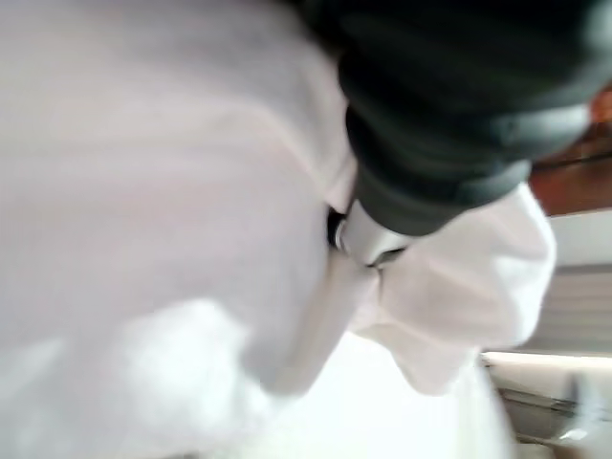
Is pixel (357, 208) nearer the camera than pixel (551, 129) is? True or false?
false
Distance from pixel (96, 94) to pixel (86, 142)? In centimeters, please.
1.5 cm
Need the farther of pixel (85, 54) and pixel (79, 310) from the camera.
pixel (79, 310)
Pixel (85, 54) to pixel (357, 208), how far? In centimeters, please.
9.2 cm
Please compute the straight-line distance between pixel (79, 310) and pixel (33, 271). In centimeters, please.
1.9 cm
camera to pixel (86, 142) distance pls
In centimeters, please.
9.3 cm
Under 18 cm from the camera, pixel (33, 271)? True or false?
true
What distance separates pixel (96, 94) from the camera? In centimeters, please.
8.7 cm
